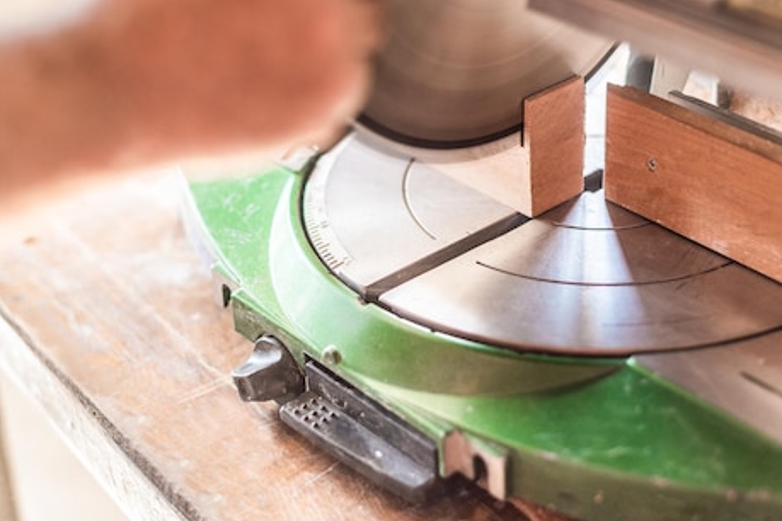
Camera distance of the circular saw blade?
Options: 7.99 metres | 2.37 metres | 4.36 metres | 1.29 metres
1.29 metres
